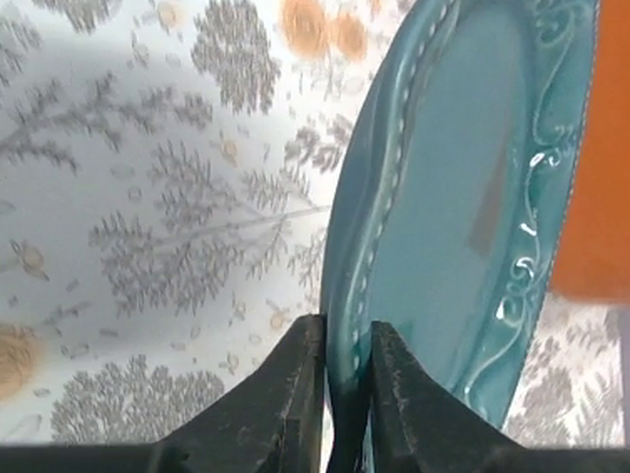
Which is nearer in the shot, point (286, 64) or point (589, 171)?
point (286, 64)

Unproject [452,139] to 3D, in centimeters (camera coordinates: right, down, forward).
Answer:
(4.2, -3.0, 20.0)

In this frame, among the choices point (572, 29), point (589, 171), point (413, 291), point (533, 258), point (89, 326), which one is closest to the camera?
point (413, 291)

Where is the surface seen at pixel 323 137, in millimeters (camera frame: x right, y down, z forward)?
(5, -60, 400)

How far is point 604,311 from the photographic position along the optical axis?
0.716m

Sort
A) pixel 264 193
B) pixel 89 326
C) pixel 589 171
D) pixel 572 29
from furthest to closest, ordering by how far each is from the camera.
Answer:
1. pixel 589 171
2. pixel 264 193
3. pixel 89 326
4. pixel 572 29

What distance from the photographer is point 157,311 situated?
1.022 feet

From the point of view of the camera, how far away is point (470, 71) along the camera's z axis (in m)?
0.197

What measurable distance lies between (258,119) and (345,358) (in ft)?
0.838

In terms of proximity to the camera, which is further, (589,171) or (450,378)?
(589,171)

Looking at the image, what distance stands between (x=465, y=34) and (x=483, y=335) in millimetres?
119

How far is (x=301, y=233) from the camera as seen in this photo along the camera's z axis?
38.3cm

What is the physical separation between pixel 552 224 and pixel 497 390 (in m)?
0.072

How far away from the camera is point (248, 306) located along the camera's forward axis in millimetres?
351

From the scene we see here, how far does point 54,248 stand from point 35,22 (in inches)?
3.69

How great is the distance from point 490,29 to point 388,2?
0.913 ft

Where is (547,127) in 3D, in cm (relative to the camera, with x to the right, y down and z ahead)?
(8.8, -4.1, 24.6)

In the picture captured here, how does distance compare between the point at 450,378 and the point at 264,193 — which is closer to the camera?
the point at 450,378

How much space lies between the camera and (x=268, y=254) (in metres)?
0.363

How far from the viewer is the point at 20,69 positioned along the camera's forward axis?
0.896 feet

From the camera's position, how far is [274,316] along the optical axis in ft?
1.193

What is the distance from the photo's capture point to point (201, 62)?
13.31 inches

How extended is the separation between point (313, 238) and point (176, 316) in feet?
0.340
